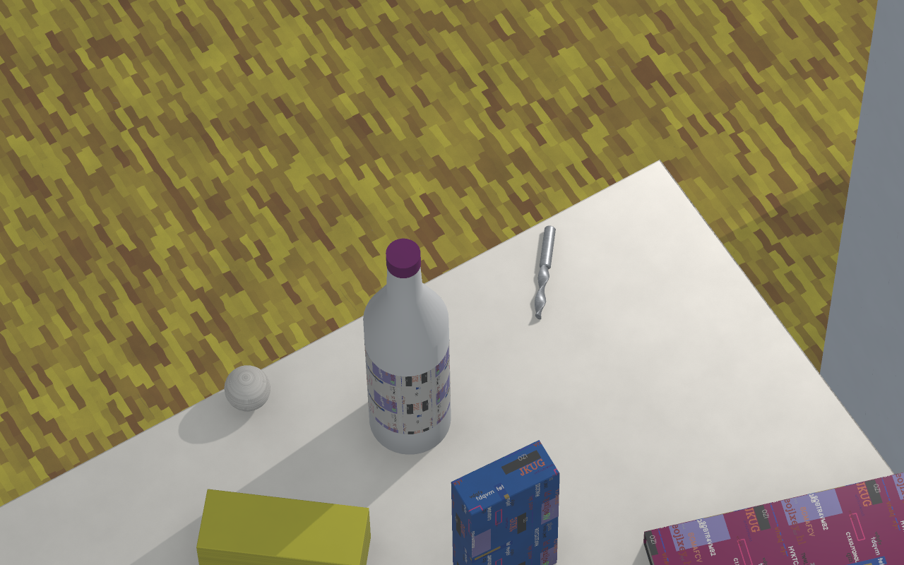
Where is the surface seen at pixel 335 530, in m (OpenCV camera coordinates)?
(-0.104, 0.222, 3.363)

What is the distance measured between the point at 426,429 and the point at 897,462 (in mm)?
930

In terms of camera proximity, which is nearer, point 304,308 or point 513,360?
point 513,360

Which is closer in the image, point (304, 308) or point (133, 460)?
point (133, 460)

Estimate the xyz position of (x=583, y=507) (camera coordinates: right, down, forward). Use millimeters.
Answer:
(120, 206, 3439)

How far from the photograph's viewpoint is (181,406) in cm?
436.4

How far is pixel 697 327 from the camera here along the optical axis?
11.591 feet

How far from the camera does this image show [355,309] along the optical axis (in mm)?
4427

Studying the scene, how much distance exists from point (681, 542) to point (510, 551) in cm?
16.5

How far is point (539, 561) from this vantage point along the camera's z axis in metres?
3.387

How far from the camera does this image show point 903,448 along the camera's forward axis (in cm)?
416.2

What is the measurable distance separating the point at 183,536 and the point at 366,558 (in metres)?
0.170

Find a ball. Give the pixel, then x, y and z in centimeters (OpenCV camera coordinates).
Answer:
[247, 388], at (-18.8, 9.7, 345.9)

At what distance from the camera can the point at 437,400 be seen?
133.85 inches

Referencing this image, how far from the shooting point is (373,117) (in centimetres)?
456.1

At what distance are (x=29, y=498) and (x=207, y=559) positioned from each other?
19.1 cm

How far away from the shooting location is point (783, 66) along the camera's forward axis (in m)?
4.593

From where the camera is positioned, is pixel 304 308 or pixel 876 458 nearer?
pixel 876 458
